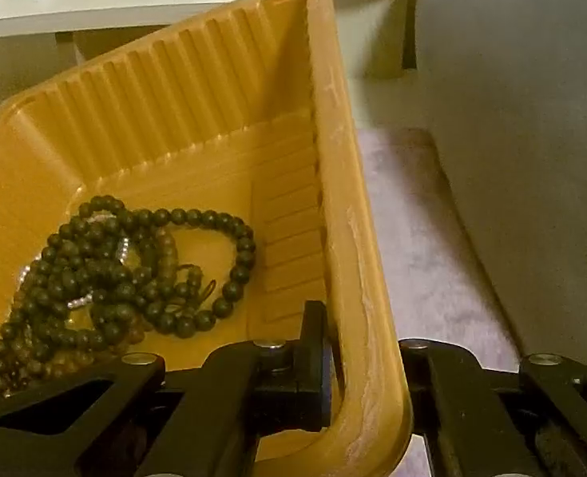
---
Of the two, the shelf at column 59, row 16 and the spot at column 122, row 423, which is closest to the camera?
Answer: the spot at column 122, row 423
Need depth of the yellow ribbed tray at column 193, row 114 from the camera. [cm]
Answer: 32.6 cm
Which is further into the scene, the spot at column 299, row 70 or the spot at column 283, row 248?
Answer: the spot at column 299, row 70
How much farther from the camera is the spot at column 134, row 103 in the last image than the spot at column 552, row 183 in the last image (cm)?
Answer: 9.9 cm
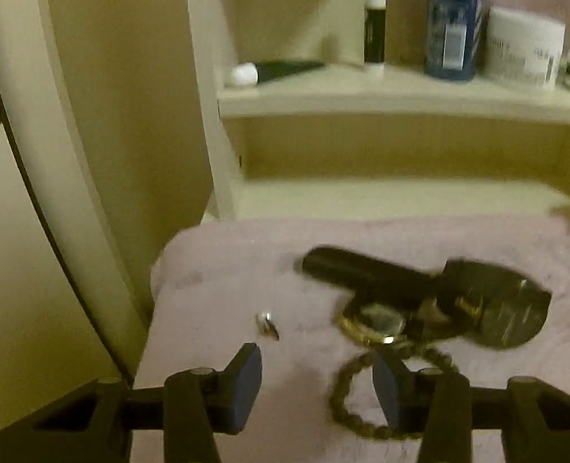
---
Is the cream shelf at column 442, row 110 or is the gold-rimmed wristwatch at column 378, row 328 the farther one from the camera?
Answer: the cream shelf
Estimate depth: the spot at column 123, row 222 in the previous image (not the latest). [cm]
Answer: 28.1 cm
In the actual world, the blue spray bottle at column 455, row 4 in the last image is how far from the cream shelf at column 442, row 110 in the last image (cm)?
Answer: 7.8 cm
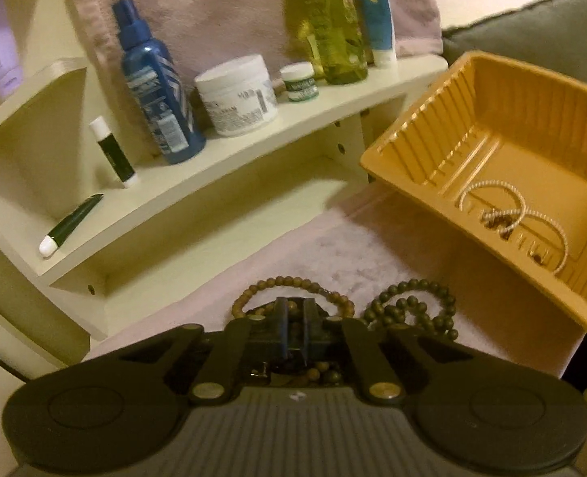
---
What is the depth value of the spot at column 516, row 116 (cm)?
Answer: 23.7 cm
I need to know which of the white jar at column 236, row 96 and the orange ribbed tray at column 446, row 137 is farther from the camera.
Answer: the orange ribbed tray
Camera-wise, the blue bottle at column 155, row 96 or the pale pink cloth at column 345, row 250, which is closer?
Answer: the blue bottle
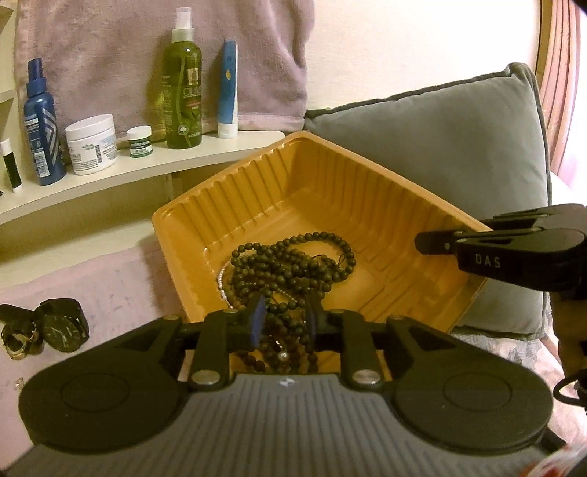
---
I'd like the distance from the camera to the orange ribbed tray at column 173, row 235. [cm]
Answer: 25.8 cm
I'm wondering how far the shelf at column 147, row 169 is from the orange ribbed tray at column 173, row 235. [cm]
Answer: 8.3 cm
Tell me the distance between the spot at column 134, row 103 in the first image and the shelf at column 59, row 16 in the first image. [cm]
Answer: 7.9 cm
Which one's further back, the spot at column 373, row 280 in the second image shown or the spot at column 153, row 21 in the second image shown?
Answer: the spot at column 153, row 21 in the second image shown
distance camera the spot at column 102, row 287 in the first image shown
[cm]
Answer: 25.8 cm
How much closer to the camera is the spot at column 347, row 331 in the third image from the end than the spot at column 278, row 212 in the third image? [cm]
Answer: 9.6 cm
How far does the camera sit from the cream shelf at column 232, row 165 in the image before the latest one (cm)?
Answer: 23.2 cm
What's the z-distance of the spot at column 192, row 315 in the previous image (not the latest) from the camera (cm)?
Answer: 24.8 cm
